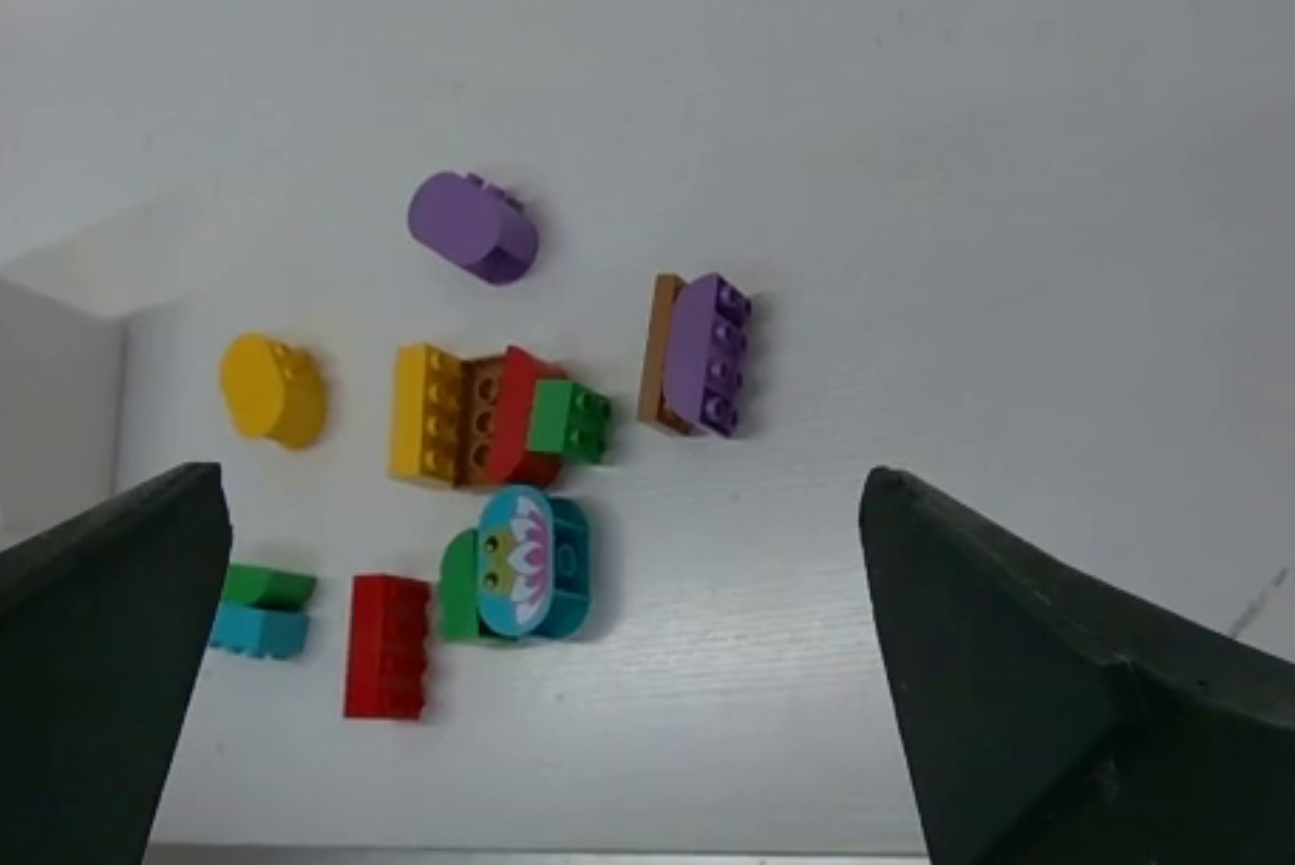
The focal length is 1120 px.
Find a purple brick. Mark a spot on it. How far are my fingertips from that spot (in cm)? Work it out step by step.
Where the fingertips would meet: pixel (539, 495), depth ≈ 14.9 cm
Purple brick: pixel (460, 216), depth ≈ 53.4 cm
Forward = object depth − fingertip depth = 53.4 − 14.9 = 38.5 cm
Right of the fingertips ≈ -5.3 cm
Down from the fingertips ≈ -8.4 cm
Distance = √(forward² + right² + down²) = √(38.5² + (-5.3)² + (-8.4)²) = 39.8 cm
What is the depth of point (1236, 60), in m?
0.401
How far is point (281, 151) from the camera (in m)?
0.665
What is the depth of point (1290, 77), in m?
0.391
